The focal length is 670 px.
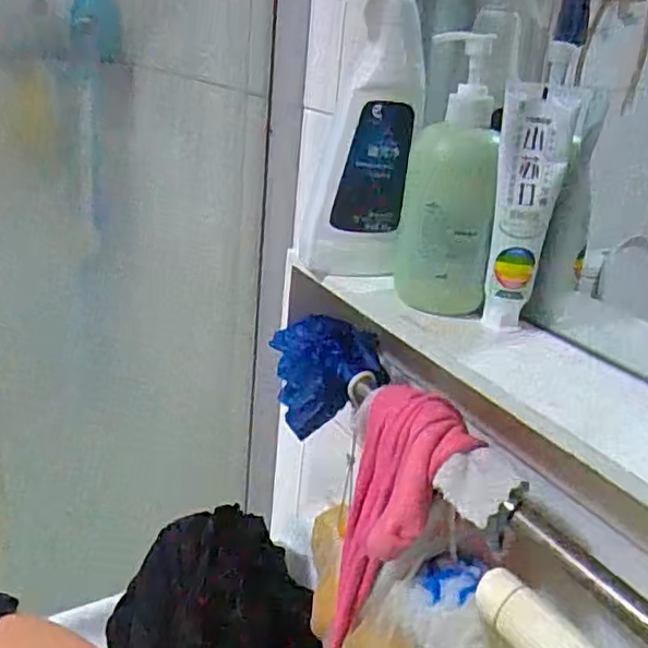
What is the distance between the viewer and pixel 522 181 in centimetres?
43.9

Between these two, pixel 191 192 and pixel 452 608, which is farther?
pixel 191 192

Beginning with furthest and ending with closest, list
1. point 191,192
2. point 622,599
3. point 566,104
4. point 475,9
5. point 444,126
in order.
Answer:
point 191,192
point 475,9
point 444,126
point 566,104
point 622,599

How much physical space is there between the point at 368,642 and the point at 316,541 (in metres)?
0.149

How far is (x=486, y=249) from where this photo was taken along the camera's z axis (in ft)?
1.487

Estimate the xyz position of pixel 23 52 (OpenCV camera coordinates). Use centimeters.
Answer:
(-36.0, -32.5, 79.0)

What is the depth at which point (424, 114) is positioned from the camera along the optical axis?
1.612 ft

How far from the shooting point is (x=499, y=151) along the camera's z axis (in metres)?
0.445

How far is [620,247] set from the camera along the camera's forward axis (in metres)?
0.493

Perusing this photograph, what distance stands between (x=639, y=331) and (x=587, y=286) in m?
0.050

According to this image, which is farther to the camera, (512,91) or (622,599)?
(512,91)

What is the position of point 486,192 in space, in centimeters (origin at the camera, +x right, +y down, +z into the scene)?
(11.2, -9.1, 45.8)

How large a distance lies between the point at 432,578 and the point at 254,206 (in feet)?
1.735

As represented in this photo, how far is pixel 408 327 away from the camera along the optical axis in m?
0.474

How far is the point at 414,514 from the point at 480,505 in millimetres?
48

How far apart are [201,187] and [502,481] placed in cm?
55.7

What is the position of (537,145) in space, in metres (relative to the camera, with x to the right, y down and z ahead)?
(0.141, -0.118, 0.436)

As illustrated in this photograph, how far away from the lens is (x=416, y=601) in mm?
479

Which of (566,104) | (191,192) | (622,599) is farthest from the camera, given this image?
(191,192)

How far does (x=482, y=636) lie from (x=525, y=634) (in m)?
0.128

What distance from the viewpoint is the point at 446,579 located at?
472mm

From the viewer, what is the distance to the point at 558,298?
0.506m

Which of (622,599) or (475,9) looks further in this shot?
(475,9)
